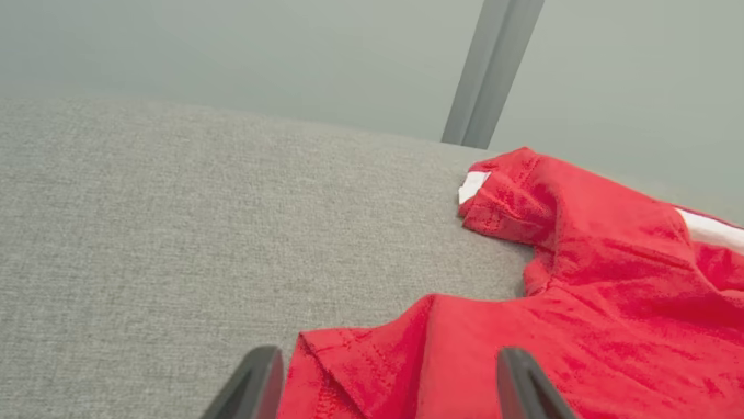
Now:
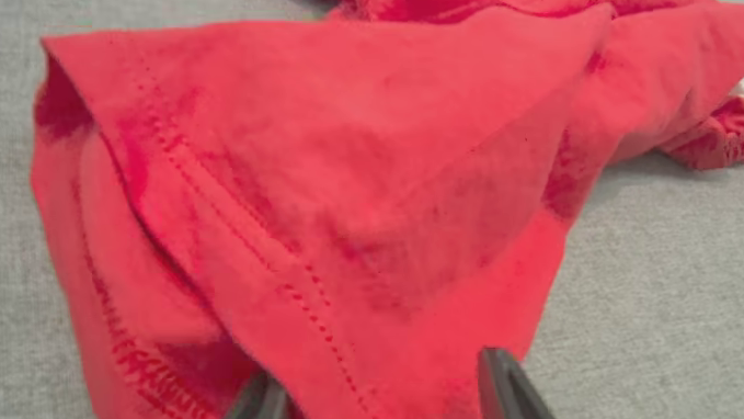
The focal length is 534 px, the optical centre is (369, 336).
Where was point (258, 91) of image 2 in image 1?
hidden
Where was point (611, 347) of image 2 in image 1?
out of view
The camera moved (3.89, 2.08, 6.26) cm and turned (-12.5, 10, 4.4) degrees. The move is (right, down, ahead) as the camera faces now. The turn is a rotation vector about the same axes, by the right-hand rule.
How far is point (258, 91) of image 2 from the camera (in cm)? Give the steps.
Match in image 1: hidden, so can't triangulate
Depth ≈ 11.6 cm
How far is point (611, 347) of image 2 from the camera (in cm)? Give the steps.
Match in image 1: out of view, so can't triangulate
Depth ≈ 15.1 cm
